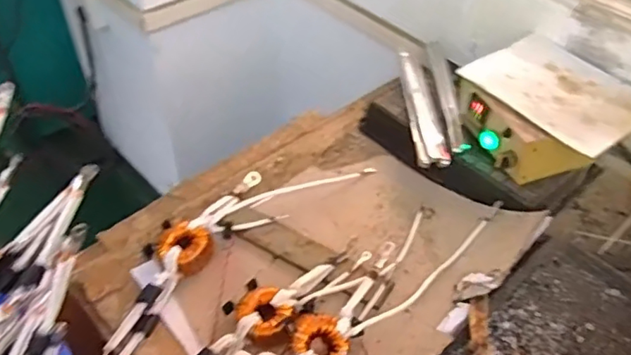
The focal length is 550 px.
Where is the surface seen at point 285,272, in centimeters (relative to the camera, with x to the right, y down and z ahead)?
(-4.4, 14.4, 80.8)

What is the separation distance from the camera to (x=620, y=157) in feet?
3.092

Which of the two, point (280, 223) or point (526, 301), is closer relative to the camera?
point (526, 301)

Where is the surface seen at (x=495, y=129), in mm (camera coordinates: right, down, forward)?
(286, -72, 883)

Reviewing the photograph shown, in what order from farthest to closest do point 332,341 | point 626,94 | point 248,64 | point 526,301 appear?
point 248,64
point 626,94
point 526,301
point 332,341

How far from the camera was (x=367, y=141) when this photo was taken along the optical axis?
1.014m

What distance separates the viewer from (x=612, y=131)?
0.791m

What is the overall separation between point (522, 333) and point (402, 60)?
546 millimetres

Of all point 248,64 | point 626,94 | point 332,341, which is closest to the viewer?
point 332,341

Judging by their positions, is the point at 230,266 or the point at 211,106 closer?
the point at 230,266

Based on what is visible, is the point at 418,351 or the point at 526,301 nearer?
the point at 418,351

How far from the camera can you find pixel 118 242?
845mm

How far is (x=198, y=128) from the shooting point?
1.688 metres

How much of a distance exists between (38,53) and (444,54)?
52.49 inches

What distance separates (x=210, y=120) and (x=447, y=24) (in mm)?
768

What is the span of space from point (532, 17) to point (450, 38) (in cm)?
23.5

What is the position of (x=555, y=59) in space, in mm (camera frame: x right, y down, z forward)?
(398, -192, 929)

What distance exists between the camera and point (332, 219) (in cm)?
87.5

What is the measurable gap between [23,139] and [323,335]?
1.611 m

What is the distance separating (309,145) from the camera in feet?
3.285

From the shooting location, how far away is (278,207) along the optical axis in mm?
880

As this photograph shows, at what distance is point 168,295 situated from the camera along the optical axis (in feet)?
2.506

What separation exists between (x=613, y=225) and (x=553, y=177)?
0.128 m
